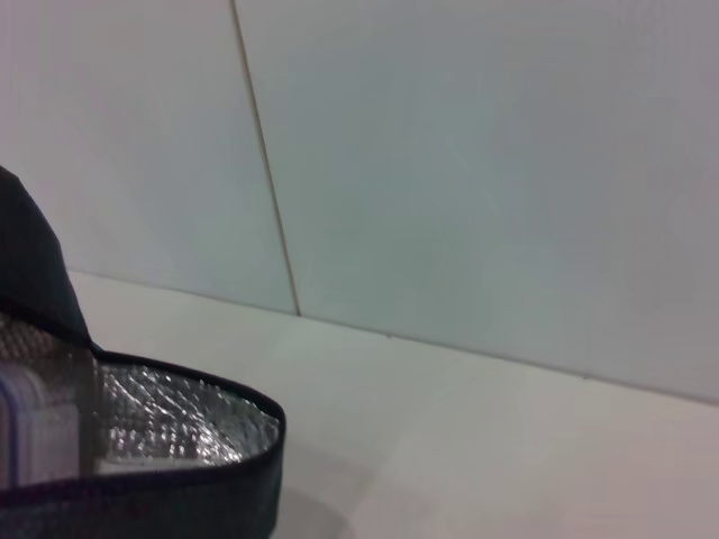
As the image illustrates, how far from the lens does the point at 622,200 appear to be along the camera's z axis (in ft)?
1.036

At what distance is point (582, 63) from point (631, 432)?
180 millimetres

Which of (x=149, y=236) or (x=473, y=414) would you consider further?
(x=149, y=236)

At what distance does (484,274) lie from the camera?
0.375 meters

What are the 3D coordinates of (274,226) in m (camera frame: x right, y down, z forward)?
(-0.059, -0.029, 0.437)

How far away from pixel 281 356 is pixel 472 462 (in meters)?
0.146

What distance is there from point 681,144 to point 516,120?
7.2 cm

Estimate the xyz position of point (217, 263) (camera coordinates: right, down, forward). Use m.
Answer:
(-0.106, -0.006, 0.484)

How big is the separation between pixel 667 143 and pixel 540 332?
0.417 ft

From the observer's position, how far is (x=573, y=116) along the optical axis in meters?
0.307

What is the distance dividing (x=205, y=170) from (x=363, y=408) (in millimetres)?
186

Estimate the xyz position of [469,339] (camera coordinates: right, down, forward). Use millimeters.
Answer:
(61, 41, 408)

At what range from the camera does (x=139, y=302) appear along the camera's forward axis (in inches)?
20.17

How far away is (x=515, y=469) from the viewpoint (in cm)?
32.8

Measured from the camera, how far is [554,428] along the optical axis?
35.0cm

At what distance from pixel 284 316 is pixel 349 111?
164mm

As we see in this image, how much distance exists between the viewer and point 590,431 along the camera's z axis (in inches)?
13.56

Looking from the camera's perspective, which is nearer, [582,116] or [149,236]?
[582,116]

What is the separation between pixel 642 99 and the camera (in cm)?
28.9

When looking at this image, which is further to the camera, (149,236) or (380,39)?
(149,236)

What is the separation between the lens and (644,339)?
35.0 centimetres
